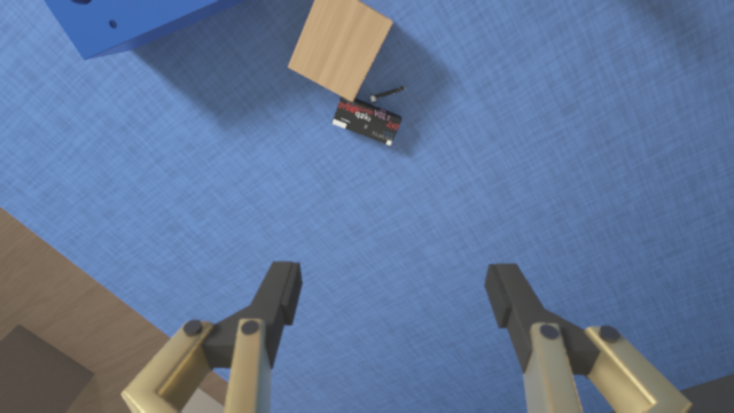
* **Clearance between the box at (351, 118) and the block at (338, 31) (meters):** 0.005
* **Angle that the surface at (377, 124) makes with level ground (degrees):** 0
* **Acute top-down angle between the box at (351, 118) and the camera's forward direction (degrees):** 72
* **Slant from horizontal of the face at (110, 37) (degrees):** 0
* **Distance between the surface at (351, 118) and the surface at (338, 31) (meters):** 0.078
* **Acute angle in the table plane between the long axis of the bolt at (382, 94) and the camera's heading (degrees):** 69
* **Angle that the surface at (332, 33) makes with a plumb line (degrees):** 90
